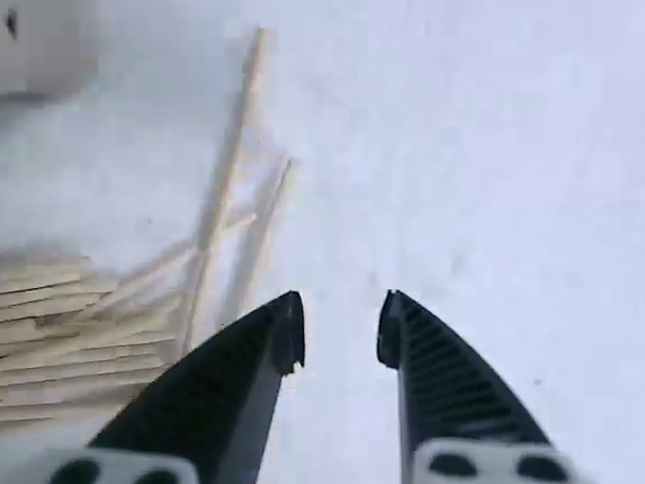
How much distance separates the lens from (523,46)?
0.607ft

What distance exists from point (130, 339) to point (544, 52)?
19.2cm

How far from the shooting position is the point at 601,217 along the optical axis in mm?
200

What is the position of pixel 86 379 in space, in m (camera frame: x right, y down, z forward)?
(-0.096, 0.056, 0.209)

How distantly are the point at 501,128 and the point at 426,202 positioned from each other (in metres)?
0.039

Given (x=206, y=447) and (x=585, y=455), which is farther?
(x=585, y=455)

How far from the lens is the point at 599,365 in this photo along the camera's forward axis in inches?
8.52

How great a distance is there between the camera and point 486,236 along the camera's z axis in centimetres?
20.1

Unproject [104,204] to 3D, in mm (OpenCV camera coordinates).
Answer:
(-82, -14, 192)

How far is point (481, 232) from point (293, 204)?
0.246 feet

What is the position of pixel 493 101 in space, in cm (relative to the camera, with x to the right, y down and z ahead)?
(6.4, -5.2, 18.9)

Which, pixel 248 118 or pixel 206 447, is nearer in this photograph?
pixel 206 447

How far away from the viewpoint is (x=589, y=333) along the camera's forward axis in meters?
0.212

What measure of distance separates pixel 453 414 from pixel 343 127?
0.410ft

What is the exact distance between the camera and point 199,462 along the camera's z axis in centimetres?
8.1

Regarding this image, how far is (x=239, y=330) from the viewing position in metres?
0.119

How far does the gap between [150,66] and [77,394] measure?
5.28 inches

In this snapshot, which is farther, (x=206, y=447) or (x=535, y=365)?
(x=535, y=365)

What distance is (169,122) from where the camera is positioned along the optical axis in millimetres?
187

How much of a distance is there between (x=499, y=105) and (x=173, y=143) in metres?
0.122

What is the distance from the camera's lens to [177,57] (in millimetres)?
182
